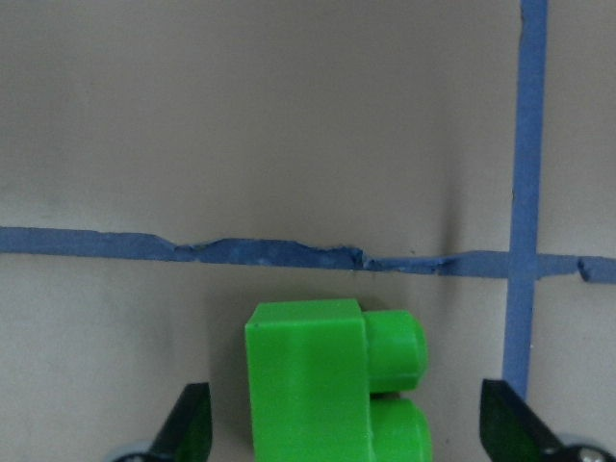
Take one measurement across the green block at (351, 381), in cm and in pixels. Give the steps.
Real size ≈ 5.5 cm
Opposite edges: (251, 386), (419, 379)
Size in pixels = √((419 − 251)² + (386 − 379)²) = 168 px
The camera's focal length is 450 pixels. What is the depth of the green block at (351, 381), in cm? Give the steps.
Depth = focal length × real size ÷ size in pixels = 450 × 5.5 ÷ 168 = 14.7 cm
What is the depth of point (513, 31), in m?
0.166
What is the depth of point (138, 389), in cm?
17.8
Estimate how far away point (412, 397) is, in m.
0.174
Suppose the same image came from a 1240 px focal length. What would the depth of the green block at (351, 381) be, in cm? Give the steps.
Depth = focal length × real size ÷ size in pixels = 1240 × 5.5 ÷ 168 = 40.6 cm
